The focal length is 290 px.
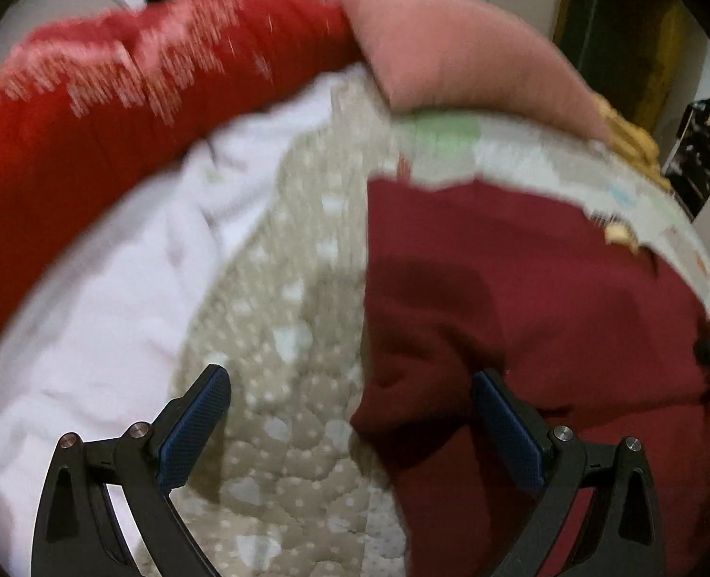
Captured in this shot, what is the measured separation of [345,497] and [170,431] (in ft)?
0.23

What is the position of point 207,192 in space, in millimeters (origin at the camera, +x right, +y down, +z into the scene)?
(-108, -71, 188)

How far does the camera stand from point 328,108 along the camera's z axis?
28.2 centimetres

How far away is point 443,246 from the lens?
0.14 m

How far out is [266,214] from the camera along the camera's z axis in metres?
0.17

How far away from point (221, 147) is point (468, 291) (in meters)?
0.25

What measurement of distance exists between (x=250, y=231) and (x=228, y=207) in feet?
0.12

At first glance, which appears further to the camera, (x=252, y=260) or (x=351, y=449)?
(x=252, y=260)

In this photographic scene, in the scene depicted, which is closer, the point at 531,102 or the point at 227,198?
the point at 227,198

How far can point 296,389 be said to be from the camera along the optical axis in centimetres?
12.0

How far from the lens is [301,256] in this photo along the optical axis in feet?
0.52

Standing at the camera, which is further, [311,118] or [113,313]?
[311,118]

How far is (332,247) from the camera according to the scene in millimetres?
165

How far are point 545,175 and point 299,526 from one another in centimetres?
33.8

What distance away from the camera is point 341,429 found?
11.2 centimetres

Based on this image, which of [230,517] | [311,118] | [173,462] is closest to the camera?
[173,462]

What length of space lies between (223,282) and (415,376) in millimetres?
104

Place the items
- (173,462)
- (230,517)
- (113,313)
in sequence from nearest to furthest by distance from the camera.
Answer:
(173,462) → (230,517) → (113,313)

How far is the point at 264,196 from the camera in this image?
186 mm

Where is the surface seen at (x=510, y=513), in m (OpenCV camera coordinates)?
(0.061, 0.086, 0.076)

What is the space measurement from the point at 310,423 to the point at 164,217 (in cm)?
17.8

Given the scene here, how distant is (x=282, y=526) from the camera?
8.4cm

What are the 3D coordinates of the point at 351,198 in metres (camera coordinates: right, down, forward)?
(-0.002, -0.060, 0.190)
